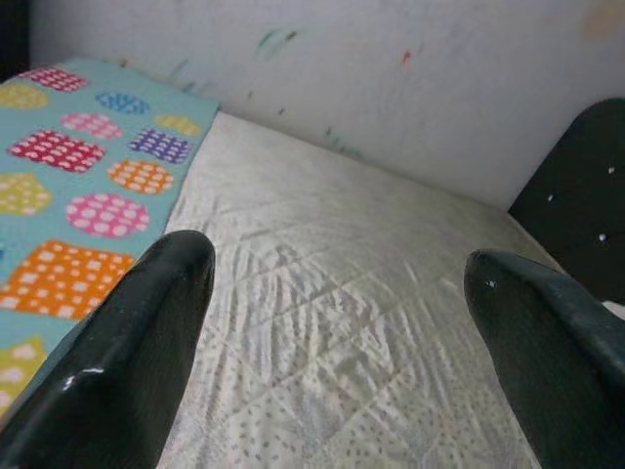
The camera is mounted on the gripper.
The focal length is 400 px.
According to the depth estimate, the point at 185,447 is 42.3cm from the camera.
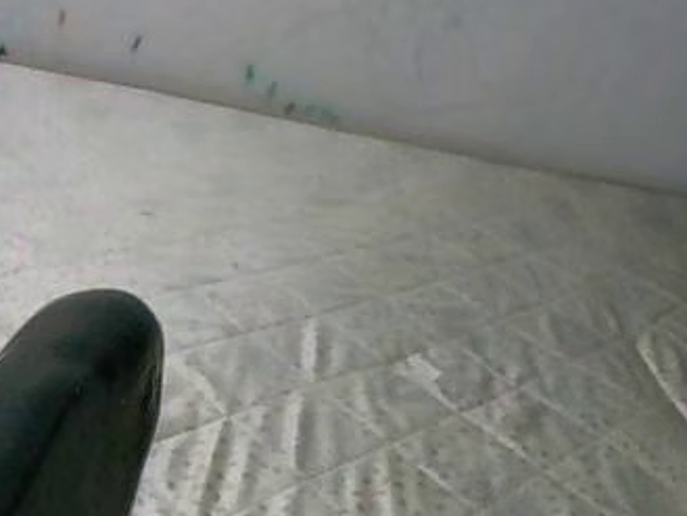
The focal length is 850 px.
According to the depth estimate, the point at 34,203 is 96.9cm from the camera.
